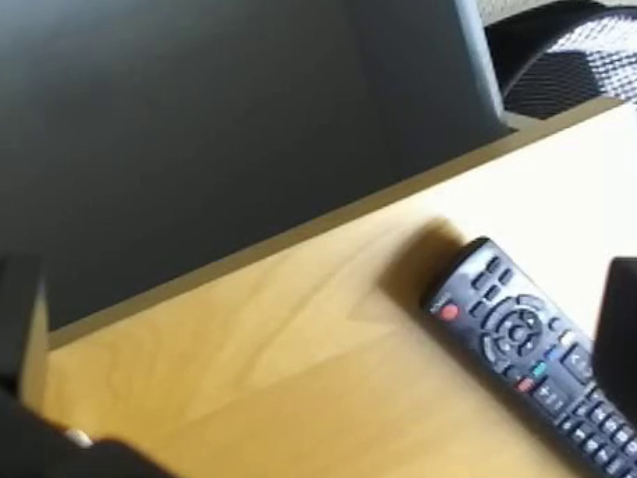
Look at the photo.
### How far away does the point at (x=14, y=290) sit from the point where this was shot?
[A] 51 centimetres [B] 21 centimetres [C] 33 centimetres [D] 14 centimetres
D

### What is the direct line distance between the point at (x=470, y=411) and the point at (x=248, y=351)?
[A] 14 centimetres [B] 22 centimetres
A

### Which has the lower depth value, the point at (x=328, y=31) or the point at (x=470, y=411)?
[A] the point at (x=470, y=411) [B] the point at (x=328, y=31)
A

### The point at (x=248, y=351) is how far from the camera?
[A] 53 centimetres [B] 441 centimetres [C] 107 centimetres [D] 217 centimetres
A

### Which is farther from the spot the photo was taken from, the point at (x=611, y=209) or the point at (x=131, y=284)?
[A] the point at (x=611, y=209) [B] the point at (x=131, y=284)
B

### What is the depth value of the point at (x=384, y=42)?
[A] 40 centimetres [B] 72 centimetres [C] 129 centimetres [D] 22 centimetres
B

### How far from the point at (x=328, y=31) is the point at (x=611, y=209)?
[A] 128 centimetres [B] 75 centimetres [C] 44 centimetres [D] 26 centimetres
D

